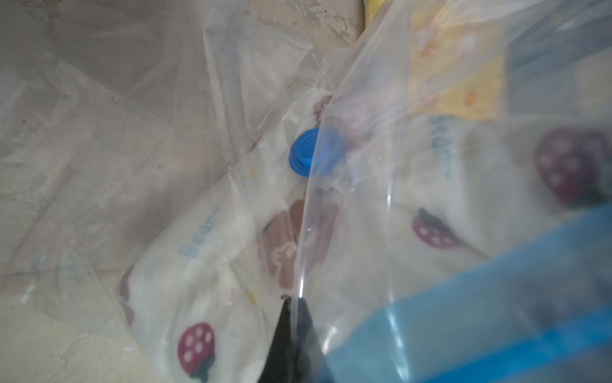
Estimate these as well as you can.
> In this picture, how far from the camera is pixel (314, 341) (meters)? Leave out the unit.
0.070
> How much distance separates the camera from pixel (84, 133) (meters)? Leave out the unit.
0.214
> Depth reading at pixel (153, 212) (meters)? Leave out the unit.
0.233
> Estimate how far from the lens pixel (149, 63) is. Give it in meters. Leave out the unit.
0.238
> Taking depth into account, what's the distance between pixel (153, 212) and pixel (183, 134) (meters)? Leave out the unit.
0.088
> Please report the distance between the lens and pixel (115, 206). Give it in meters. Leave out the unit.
0.221
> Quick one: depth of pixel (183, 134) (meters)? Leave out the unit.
0.248
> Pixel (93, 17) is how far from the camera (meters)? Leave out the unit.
0.222
